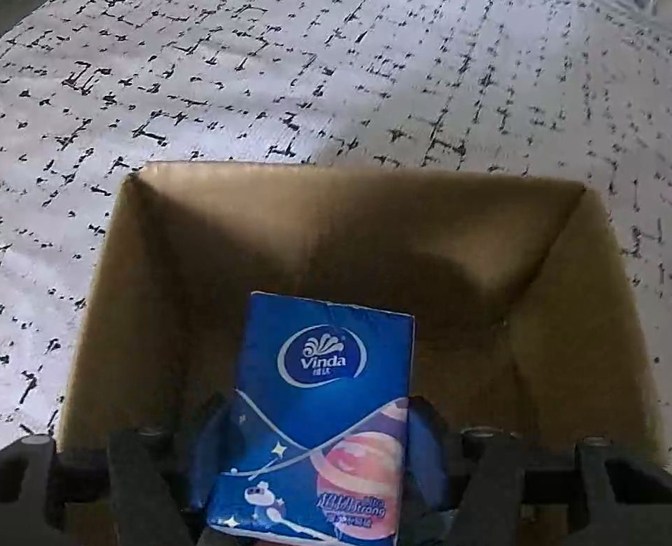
Seen from the camera, which is farther off, point (514, 145) or point (367, 292)?
Answer:
point (514, 145)
how far away is point (221, 103) from the camera in this shot
Answer:
12.1in
what is distance of point (479, 158) to the camera
Answer:
11.7in
Less than 30in between the lens and point (127, 9)? Return a boolean.
Answer:
true
